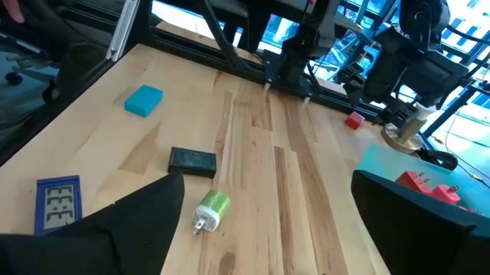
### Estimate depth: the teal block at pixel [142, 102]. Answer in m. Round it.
0.38 meters.

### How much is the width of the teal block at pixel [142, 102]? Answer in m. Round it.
0.04 meters.

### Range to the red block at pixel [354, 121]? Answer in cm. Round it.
60 centimeters.

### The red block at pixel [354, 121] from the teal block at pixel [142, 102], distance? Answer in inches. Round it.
19 inches.

